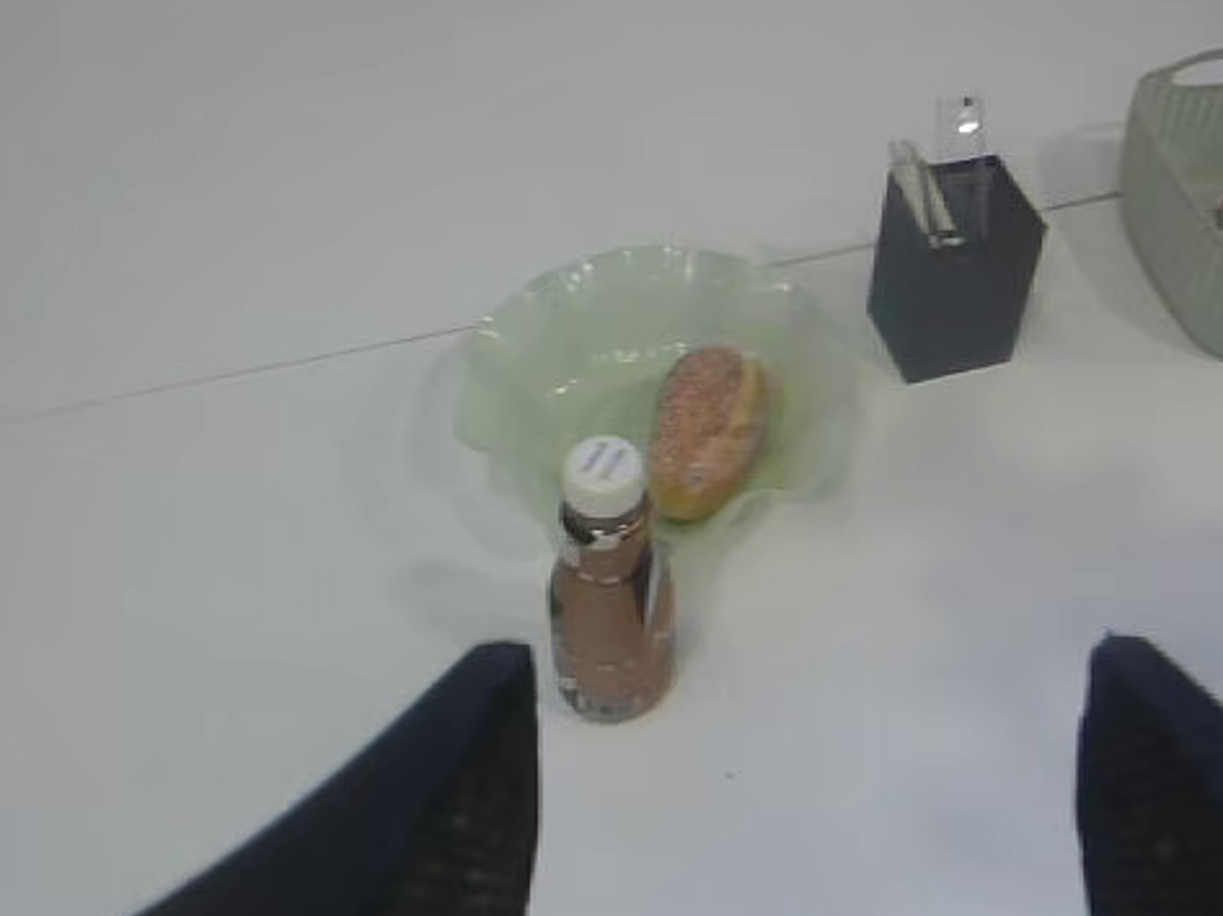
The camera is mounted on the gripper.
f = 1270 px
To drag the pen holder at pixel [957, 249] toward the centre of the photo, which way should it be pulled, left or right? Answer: Left
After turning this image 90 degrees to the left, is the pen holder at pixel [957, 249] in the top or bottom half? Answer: Top
